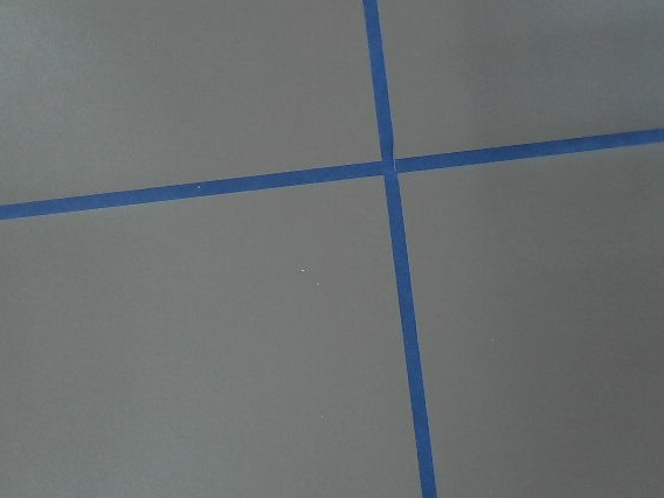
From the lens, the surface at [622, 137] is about 376 millimetres away.
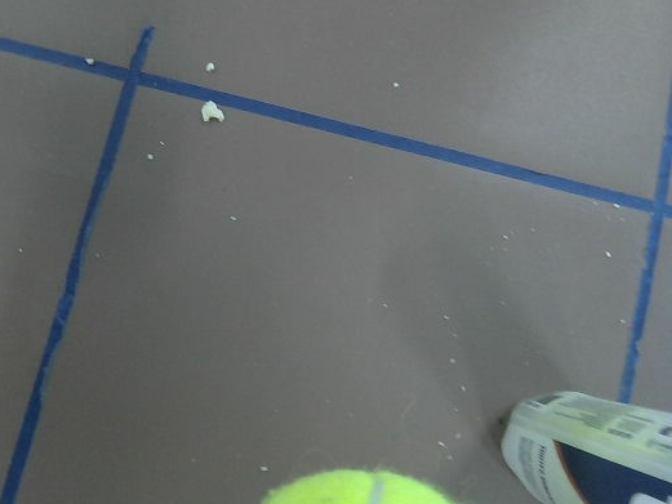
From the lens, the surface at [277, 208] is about 429 millimetres away.
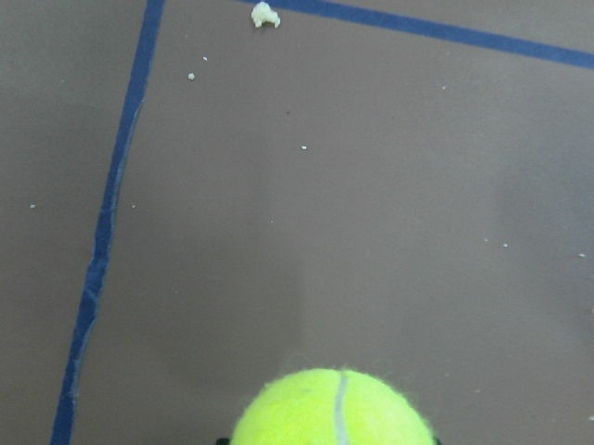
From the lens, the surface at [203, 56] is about 245 millimetres away.
